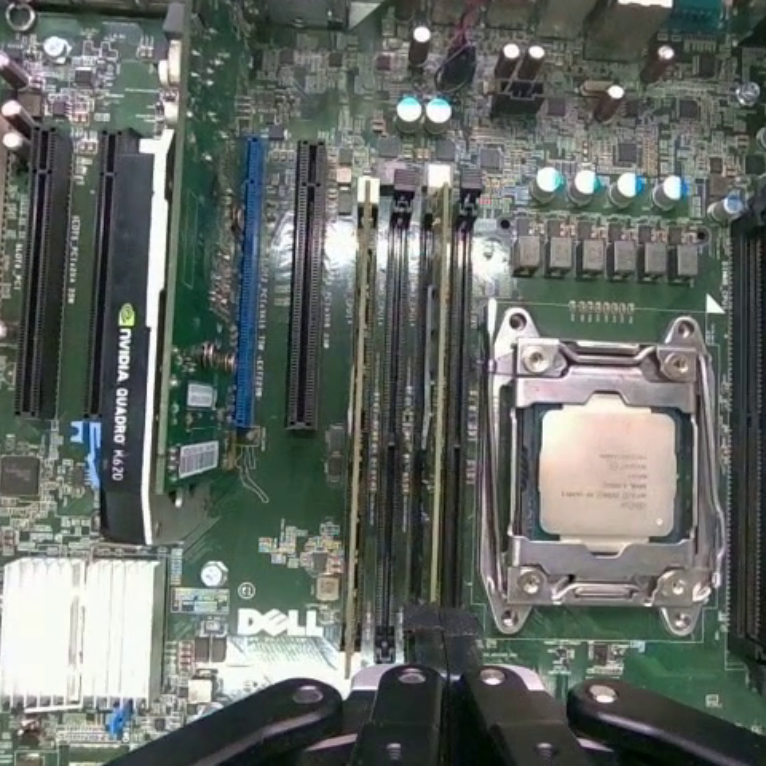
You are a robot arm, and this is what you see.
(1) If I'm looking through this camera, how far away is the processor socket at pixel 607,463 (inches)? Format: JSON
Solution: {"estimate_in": 7.8}
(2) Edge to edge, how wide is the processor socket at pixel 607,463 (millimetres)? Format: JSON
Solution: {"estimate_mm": 44}
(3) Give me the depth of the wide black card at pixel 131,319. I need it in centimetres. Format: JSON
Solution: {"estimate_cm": 13.1}
